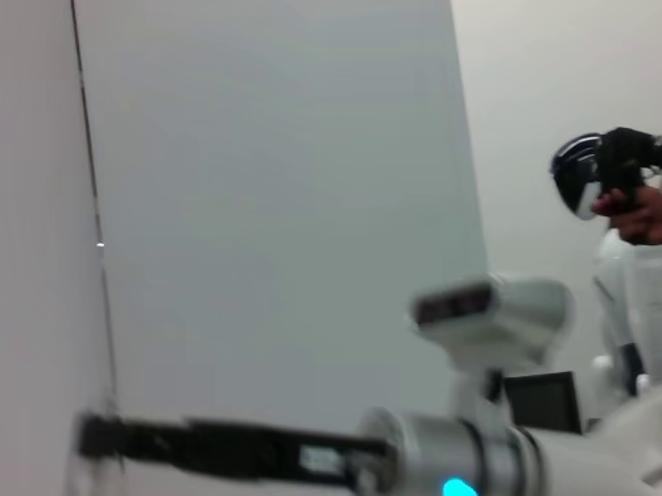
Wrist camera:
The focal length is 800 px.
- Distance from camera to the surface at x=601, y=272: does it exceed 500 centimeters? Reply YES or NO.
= NO
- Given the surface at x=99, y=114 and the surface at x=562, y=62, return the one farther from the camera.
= surface at x=562, y=62
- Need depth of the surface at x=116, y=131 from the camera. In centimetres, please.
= 83.9
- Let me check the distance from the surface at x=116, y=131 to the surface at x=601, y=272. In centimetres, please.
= 133.6
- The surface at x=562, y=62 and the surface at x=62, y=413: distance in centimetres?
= 213.6
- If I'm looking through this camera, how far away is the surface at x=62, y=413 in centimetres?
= 73.2
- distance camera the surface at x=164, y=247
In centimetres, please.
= 82.0
